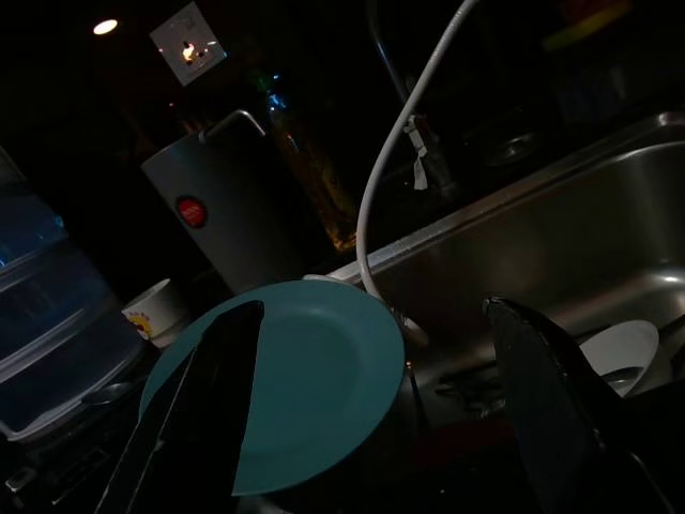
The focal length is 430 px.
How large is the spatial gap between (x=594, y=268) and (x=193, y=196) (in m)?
0.535

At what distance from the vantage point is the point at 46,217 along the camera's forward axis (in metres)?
0.670

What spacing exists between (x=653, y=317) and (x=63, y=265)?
2.717 ft

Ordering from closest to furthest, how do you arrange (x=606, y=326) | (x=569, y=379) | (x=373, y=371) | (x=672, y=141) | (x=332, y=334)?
(x=569, y=379) → (x=373, y=371) → (x=332, y=334) → (x=672, y=141) → (x=606, y=326)

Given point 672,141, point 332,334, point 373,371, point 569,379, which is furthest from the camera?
point 672,141

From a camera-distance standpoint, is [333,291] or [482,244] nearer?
[333,291]

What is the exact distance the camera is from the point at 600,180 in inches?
20.82

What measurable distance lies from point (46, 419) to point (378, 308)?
1.775ft

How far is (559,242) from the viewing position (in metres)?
0.560

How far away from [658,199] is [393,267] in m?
0.326

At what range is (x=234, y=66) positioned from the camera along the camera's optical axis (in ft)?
2.092

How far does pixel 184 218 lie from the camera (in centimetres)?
57.7

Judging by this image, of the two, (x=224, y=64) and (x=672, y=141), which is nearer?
(x=672, y=141)

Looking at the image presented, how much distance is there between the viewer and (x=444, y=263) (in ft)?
1.913

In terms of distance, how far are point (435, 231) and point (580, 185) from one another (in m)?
0.186

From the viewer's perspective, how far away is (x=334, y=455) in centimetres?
27.5

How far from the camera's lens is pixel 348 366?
35.2cm

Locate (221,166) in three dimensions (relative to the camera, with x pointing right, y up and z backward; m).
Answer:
(-0.155, 0.104, -0.555)

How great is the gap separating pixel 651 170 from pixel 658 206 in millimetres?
44

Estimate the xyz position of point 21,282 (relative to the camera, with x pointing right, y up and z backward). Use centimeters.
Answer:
(-44.3, -4.9, -59.9)

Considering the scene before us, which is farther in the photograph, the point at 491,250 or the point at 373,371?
the point at 491,250

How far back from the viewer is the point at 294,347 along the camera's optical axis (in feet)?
1.256

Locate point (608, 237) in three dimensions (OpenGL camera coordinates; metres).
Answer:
(0.342, 0.013, -0.551)
